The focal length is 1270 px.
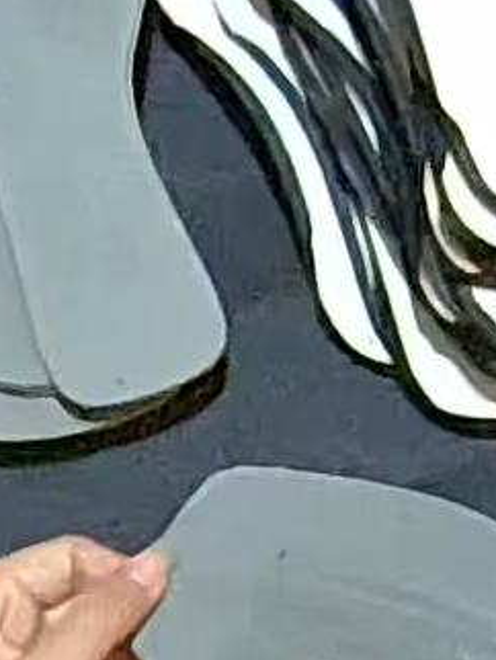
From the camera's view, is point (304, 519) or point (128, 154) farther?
point (128, 154)

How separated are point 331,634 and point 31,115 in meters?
0.204

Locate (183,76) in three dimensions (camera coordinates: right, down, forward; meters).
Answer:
(-0.025, -0.100, 0.502)

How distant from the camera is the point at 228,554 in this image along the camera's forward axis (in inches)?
15.69

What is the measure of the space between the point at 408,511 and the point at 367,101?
5.62 inches

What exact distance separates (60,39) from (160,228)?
8.3cm

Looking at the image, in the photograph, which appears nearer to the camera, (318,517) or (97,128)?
(318,517)

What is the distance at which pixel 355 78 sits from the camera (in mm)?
446

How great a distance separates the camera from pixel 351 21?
44.3 cm

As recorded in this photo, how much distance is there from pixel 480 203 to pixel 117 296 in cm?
12.4

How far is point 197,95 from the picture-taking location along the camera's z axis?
0.502 meters

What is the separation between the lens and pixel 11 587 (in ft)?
1.266

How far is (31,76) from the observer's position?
17.89 inches

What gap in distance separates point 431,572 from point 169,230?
0.468 ft

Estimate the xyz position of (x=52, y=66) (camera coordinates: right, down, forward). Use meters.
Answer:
(-0.069, -0.093, 0.454)

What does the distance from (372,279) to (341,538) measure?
0.308 ft

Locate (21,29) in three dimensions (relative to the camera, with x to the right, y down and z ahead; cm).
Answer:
(-8.1, -10.8, 46.0)

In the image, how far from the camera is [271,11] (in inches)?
18.76

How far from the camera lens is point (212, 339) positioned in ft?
1.368

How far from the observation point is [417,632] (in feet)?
1.287
